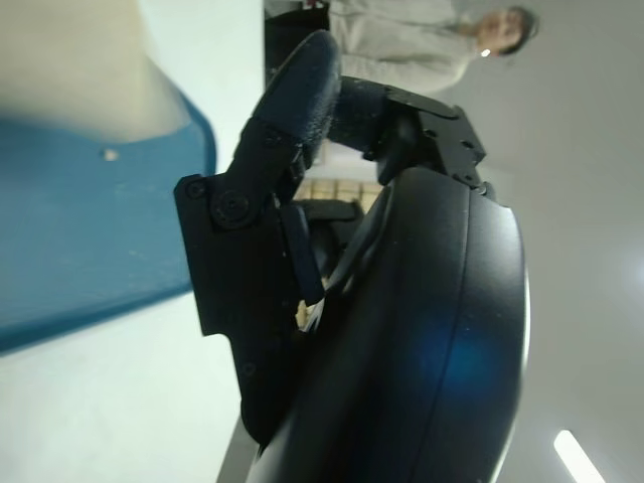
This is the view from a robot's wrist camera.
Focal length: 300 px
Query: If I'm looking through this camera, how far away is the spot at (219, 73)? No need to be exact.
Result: 364 mm
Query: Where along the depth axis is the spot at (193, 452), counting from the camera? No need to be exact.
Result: 357 mm
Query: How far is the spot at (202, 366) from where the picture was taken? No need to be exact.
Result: 370 mm
